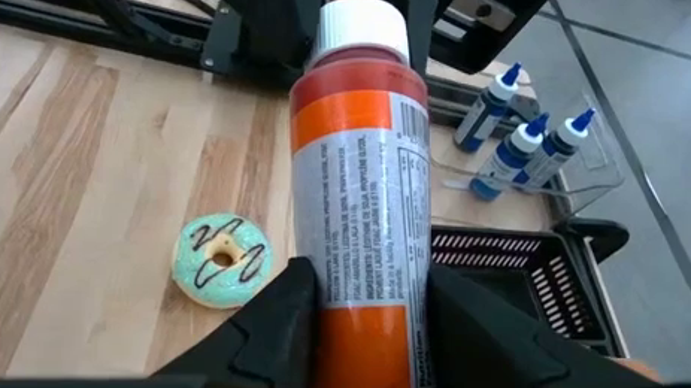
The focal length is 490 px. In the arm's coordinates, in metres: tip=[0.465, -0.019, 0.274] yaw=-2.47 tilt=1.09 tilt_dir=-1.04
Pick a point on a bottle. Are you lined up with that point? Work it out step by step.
Bottle: pixel (358, 94)
Going straight down, the gripper lands at: (370, 281)
Offset right in the picture ≈ -0.012 m
Offset up in the picture ≈ 0.027 m
Picture right, in the arm's axes = (cos(yaw), sin(yaw)) = (cos(-2.47), sin(-2.47)) = (-0.783, -0.622)
Picture up, in the arm's axes = (-sin(yaw), cos(yaw)) = (0.622, -0.783)
Move = offset right × picture right + offset up × picture up = -0.012 × (-0.783, -0.622) + 0.027 × (0.622, -0.783) = (0.026, -0.014) m
New position = tip + move = (0.465, -0.019) + (0.026, -0.014) = (0.491, -0.033) m
Distance to move = √(0.026² + (-0.014)²) = 0.030 m
Lined up (within 0.02 m)? 0.030 ≥ 0.02, so no
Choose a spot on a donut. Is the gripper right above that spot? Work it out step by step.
Donut: pixel (223, 248)
Going straight down, the gripper lands at: (370, 281)
Offset right in the picture ≈ -0.028 m
Offset up in the picture ≈ 0.174 m
Picture right, in the arm's axes = (cos(yaw), sin(yaw)) = (cos(-2.47), sin(-2.47)) = (-0.783, -0.622)
Picture up, in the arm's axes = (-sin(yaw), cos(yaw)) = (0.622, -0.783)
Move = offset right × picture right + offset up × picture up = -0.028 × (-0.783, -0.622) + 0.174 × (0.622, -0.783) = (0.130, -0.119) m
New position = tip + move = (0.465, -0.019) + (0.130, -0.119) = (0.595, -0.138) m
Distance to move = √(0.130² + (-0.119)²) = 0.176 m
Lined up (within 0.02 m)? 0.176 ≥ 0.02, so no
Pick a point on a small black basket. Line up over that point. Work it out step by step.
Small black basket: pixel (514, 261)
Going straight down, the gripper lands at: (370, 281)
Offset right in the picture ≈ 0.260 m
Offset up in the picture ≈ 0.218 m
Picture right, in the arm's axes = (cos(yaw), sin(yaw)) = (cos(-2.47), sin(-2.47)) = (-0.783, -0.622)
Picture up, in the arm's axes = (-sin(yaw), cos(yaw)) = (0.622, -0.783)
Move = offset right × picture right + offset up × picture up = 0.260 × (-0.783, -0.622) + 0.218 × (0.622, -0.783) = (-0.068, -0.332) m
New position = tip + move = (0.465, -0.019) + (-0.068, -0.332) = (0.397, -0.351) m
Distance to move = √((-0.068)² + (-0.332)²) = 0.339 m
Lined up to begin with (within 0.02 m)? 0.339 ≥ 0.02, so no
